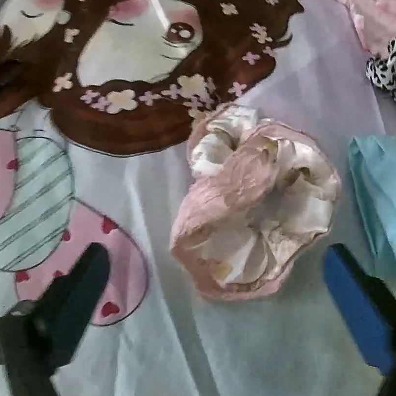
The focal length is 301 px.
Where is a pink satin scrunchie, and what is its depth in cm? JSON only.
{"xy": [255, 206], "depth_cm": 11.5}
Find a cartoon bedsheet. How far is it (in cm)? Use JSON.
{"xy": [118, 318], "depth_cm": 11.8}
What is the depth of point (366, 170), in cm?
14.5
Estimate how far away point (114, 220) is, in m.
0.134
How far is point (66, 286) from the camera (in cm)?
7.5
